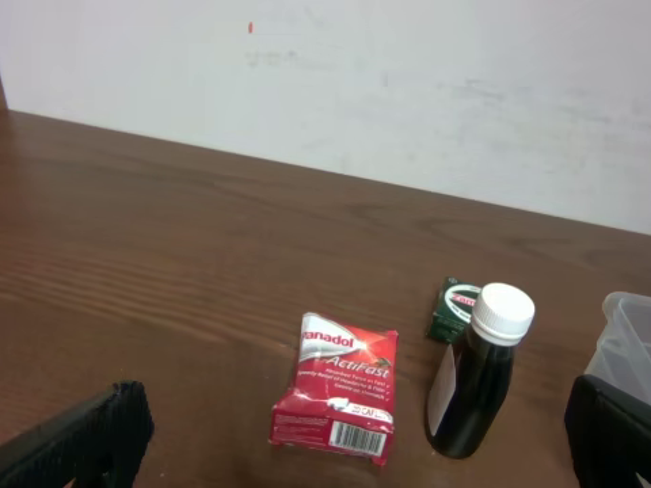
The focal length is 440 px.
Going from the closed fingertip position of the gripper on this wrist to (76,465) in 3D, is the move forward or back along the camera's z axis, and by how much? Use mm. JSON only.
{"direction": "back", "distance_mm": 22}

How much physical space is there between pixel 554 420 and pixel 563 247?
11.28 inches

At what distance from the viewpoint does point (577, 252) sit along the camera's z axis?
0.521 meters

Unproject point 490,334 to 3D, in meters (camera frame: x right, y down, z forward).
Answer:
(0.086, 0.047, 0.226)

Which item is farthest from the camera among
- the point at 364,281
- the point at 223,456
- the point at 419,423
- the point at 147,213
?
the point at 147,213

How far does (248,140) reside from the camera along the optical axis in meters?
0.624

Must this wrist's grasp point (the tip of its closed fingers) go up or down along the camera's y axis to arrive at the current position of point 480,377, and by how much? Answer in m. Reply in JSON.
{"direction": "down", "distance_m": 0.038}

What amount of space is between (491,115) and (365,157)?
6.75 inches

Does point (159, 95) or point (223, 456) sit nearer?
point (223, 456)

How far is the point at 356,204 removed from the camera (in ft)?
1.816

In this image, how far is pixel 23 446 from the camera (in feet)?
0.217

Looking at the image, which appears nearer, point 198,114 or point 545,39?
point 545,39

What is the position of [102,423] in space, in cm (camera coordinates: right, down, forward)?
(-4.0, 3.2, 8.0)

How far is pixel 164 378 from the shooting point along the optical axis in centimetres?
29.8

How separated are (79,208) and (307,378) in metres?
0.335

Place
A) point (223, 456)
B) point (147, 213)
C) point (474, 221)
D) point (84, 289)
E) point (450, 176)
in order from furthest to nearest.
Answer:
point (450, 176) → point (474, 221) → point (147, 213) → point (84, 289) → point (223, 456)

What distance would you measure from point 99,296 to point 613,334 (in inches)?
14.36

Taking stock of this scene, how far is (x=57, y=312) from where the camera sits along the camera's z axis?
33.7 cm

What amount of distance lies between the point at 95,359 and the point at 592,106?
1.905 feet

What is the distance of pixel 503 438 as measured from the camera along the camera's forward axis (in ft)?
0.943

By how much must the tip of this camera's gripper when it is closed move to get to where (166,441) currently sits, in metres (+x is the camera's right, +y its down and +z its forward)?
(-0.097, 0.081, 0.166)

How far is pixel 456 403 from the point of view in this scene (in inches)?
9.77

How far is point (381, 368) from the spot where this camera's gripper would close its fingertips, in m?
0.192

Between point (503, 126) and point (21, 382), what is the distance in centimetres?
55.0

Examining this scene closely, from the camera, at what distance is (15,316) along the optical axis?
0.330 meters

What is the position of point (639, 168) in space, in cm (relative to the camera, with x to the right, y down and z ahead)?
(40.6, -9.8, 54.4)
